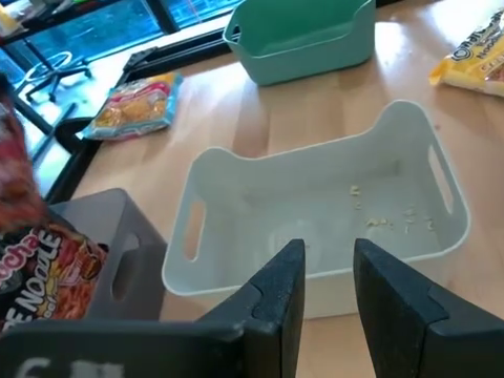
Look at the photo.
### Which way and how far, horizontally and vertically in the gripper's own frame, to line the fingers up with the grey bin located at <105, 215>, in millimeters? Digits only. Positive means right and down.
-194, 76

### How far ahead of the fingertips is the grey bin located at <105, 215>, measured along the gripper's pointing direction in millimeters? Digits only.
201

